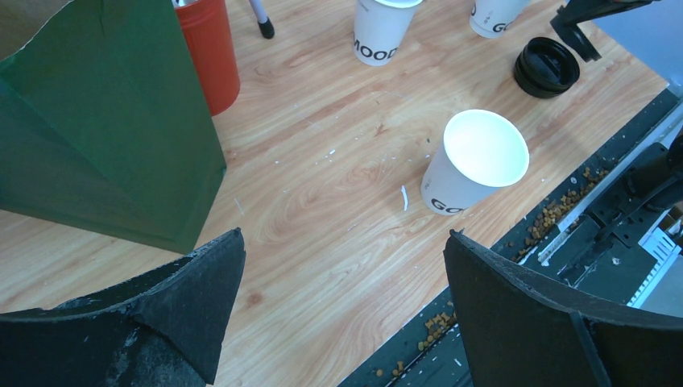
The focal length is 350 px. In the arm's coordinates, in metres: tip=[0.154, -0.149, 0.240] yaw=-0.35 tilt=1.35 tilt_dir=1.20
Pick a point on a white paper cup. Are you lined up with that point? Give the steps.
White paper cup: at (480, 161)
Going straight down, the gripper lands at: (315, 313)
Offset right in the image ≈ 0.151 m
Offset up in the image ≈ 0.134 m
Image right, in the arm's axes = (cos(yaw), sin(yaw)) = (cos(-0.35), sin(-0.35)) = (0.939, -0.343)
Image up, in the arm's axes = (-sin(yaw), cos(yaw)) = (0.343, 0.939)
Move = offset right × image right + offset up × image up = 0.151 × (0.939, -0.343) + 0.134 × (0.343, 0.939) = (0.188, 0.074) m
Target = tip + move = (0.154, -0.149) + (0.188, 0.074) = (0.342, -0.075) m
Length of the move = √(0.188² + 0.074²) = 0.202 m
Lined up (within 0.02 m)? 0.202 ≥ 0.02, so no
